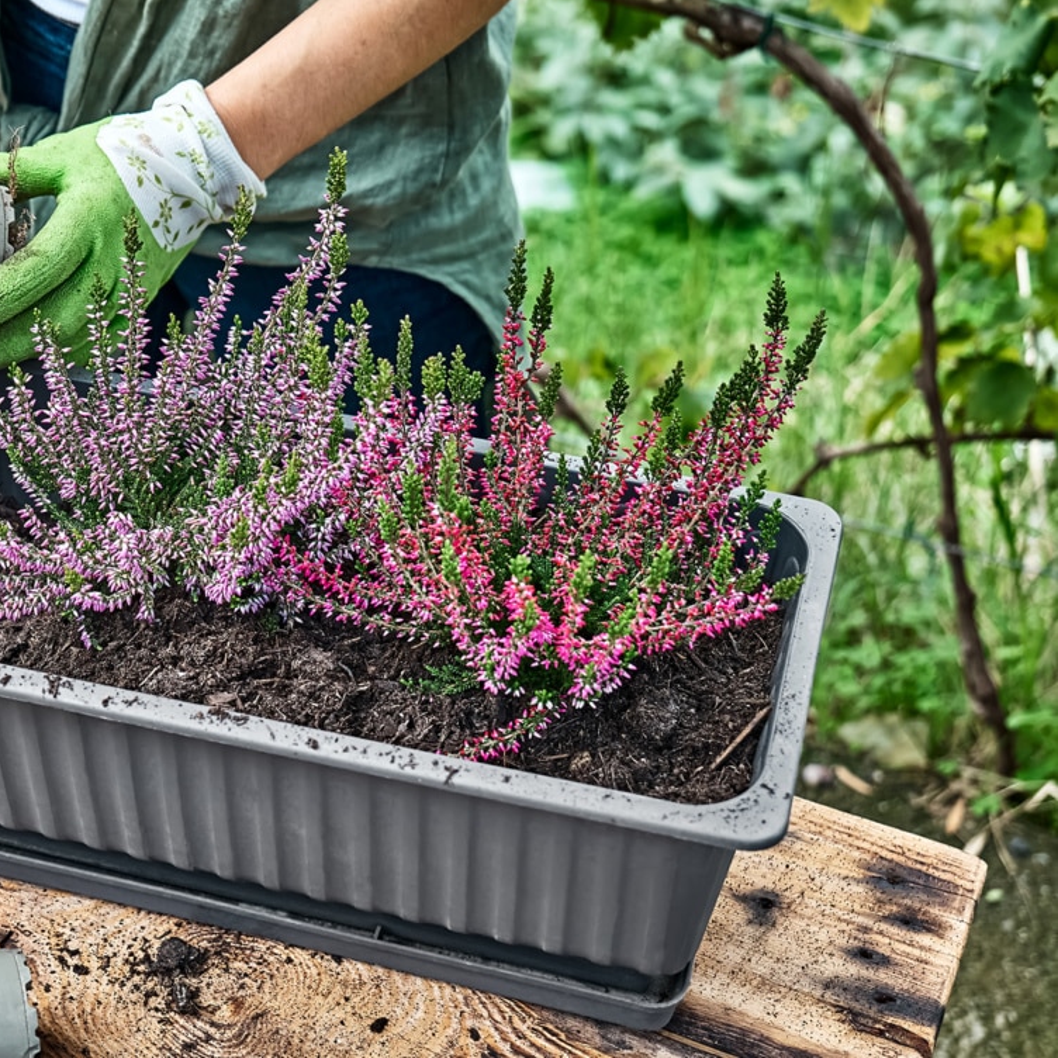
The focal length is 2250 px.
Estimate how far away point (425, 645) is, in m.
1.193
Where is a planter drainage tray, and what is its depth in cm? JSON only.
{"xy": [186, 895], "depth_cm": 118.2}
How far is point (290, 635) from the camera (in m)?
1.212
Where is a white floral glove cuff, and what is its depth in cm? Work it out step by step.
Position in the image: (177, 163)
Edges: (145, 111), (211, 221)
Apparent size = √((211 − 145)² + (221 − 111)²) = 128 px
Actual size ≈ 7.7 cm
Depth = focal length × actual size / apparent size = 2250 × 7.7 / 128 = 135.4 cm
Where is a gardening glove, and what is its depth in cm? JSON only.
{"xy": [93, 217], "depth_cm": 129.1}
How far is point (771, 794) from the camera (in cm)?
102.9
